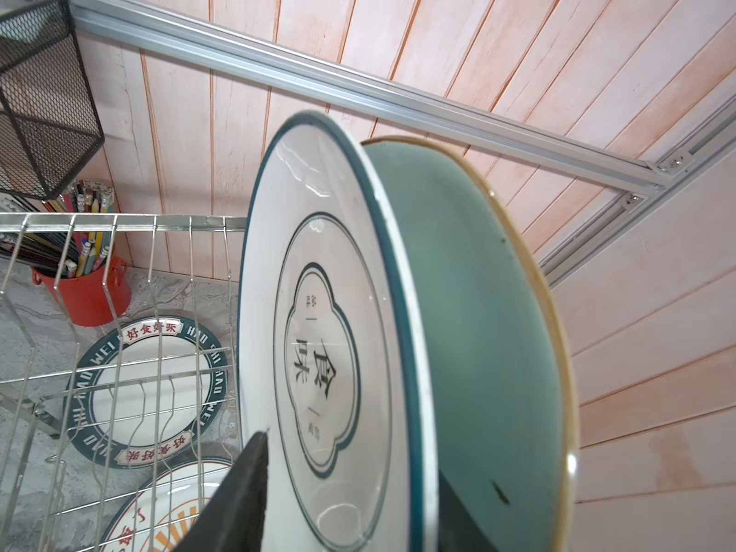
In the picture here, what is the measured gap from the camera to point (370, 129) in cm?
41.8

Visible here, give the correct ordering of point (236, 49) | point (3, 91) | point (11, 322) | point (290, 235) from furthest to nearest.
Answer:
point (11, 322) > point (236, 49) > point (3, 91) > point (290, 235)

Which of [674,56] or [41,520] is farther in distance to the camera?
[674,56]

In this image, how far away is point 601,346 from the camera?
57.0cm

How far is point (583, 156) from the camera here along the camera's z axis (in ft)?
1.45

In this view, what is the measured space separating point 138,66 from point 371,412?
17.10 inches

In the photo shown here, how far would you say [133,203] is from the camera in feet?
1.45

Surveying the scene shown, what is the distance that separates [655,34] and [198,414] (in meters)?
0.63

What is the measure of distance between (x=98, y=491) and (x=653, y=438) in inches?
29.19

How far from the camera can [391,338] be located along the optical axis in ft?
0.21

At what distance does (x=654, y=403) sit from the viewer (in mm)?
499

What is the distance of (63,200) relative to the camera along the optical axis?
1.101ft

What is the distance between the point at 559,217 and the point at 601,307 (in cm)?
15.9

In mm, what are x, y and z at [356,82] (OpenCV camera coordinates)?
(-15, -200, 337)

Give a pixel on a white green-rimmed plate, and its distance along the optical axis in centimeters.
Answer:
(327, 296), 14.2 centimeters

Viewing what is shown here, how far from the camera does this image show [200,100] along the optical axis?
1.174 ft

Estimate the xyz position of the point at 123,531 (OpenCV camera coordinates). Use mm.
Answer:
(-273, 269, 317)

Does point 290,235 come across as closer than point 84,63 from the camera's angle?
Yes
